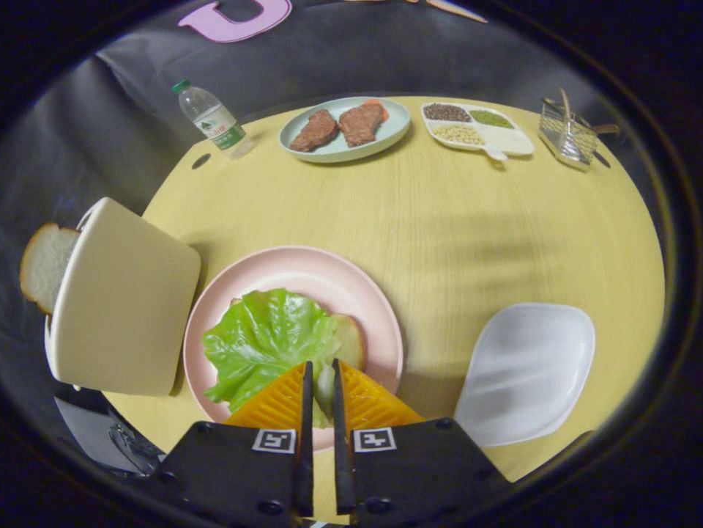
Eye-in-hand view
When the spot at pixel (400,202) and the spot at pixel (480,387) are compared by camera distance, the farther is the spot at pixel (400,202).
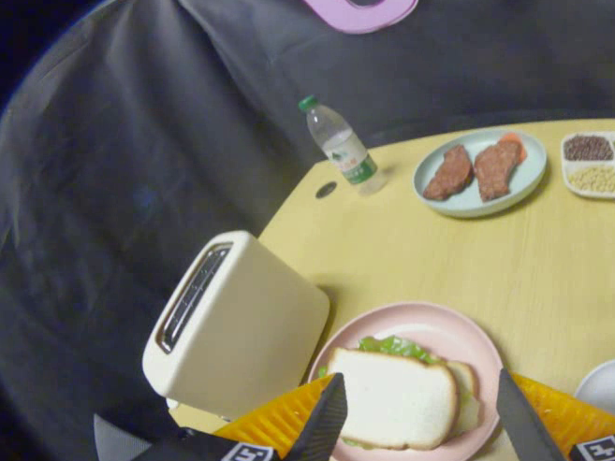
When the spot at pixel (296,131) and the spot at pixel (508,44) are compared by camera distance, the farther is the spot at pixel (296,131).
